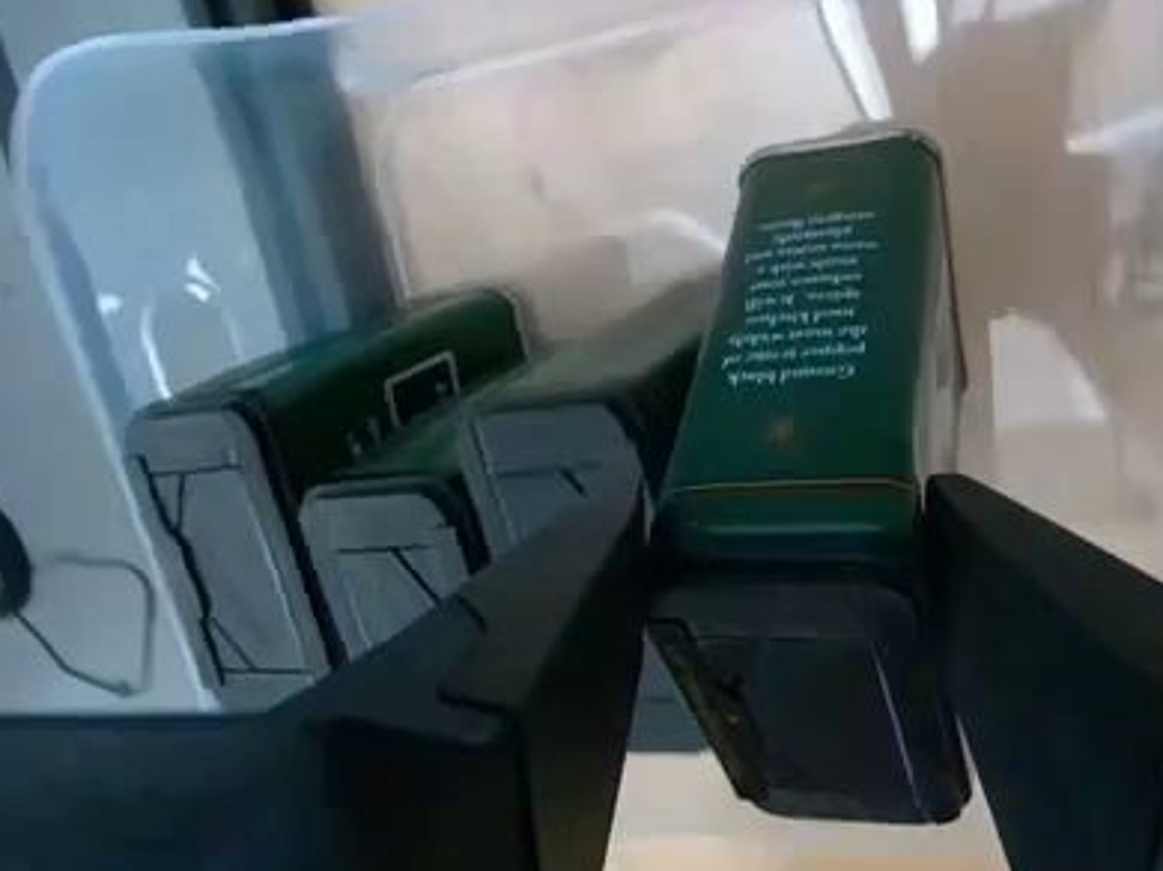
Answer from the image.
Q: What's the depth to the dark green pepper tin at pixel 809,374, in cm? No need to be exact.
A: 11
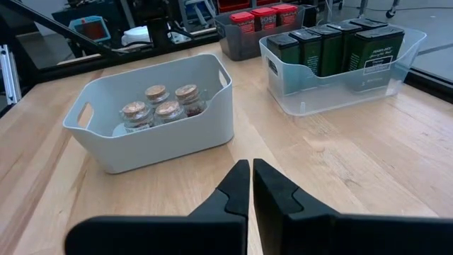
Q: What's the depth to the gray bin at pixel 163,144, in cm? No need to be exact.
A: 27
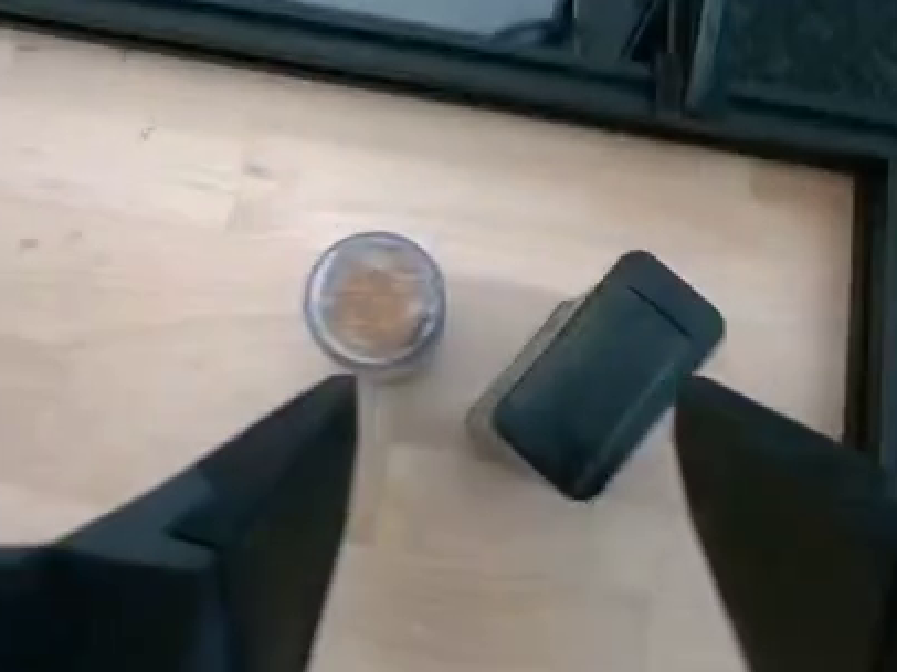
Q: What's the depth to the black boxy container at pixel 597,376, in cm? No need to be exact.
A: 17
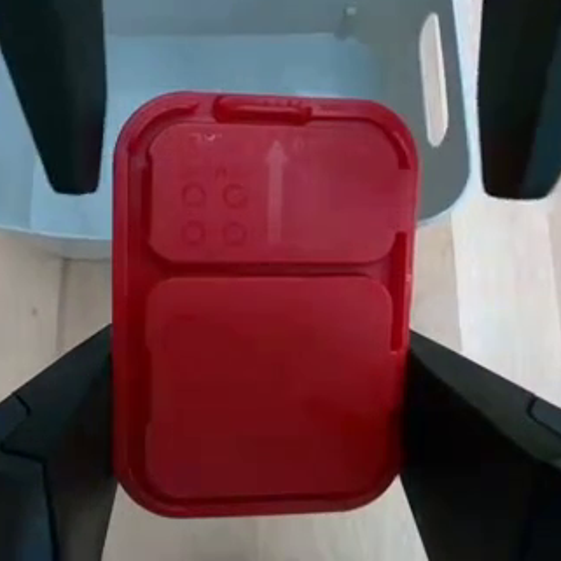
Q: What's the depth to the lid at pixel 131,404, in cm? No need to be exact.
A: 8
